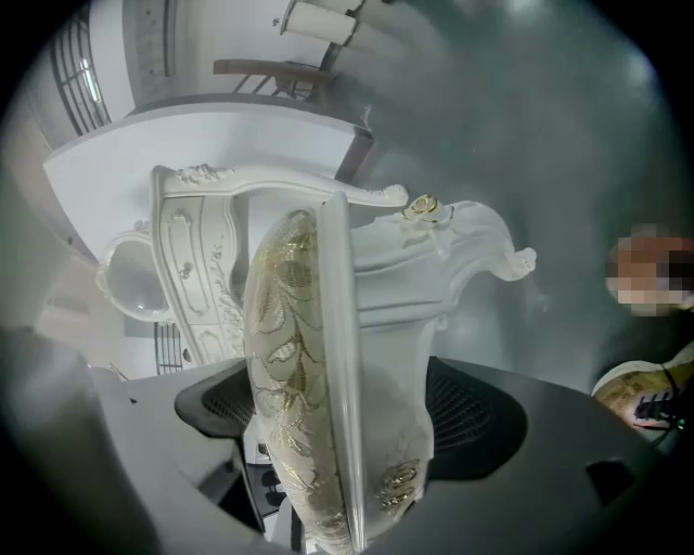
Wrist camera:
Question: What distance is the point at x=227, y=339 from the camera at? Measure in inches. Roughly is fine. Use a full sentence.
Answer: From the viewpoint of this photo, the point at x=227, y=339 is 20 inches away.

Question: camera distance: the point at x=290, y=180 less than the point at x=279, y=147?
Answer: Yes.

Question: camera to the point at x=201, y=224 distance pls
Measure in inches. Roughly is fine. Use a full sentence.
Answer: From the viewpoint of this photo, the point at x=201, y=224 is 13 inches away.

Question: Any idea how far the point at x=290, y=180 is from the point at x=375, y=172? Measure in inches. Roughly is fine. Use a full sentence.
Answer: A straight line from the point at x=290, y=180 to the point at x=375, y=172 would be 19 inches long.

